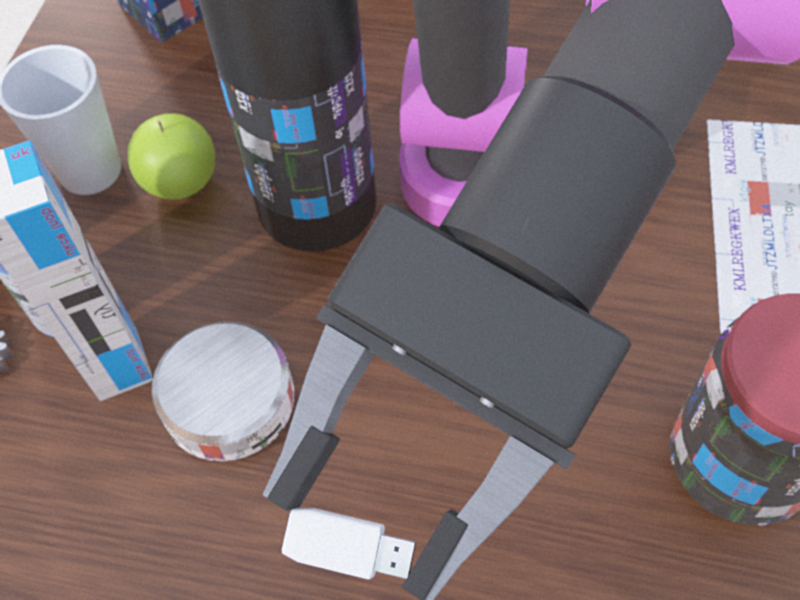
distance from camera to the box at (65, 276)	516mm
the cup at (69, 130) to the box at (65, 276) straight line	174mm
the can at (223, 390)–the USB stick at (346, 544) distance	282mm
